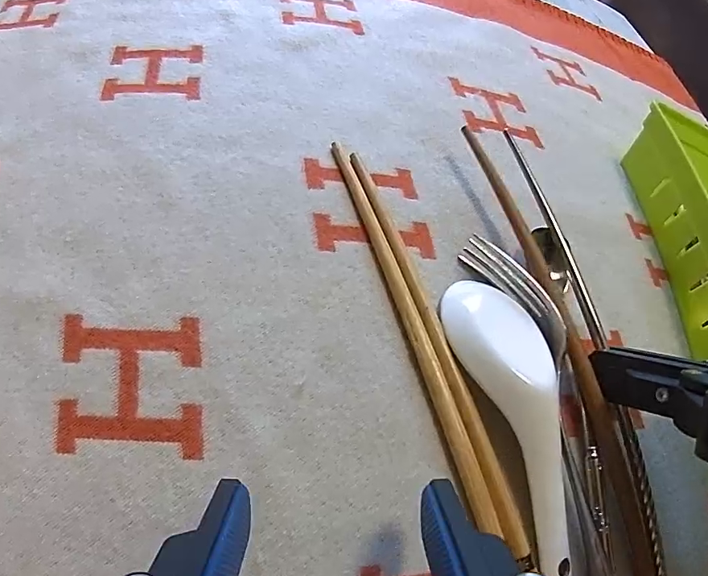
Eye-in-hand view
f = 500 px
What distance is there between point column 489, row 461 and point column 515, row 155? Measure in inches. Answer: Around 6 in
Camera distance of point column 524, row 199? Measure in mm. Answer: Around 221 mm
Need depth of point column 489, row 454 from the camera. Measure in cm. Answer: Around 15 cm
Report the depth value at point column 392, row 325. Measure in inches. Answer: Around 7 in
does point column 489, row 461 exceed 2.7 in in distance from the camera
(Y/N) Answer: Y
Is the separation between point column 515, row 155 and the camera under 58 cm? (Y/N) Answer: Y
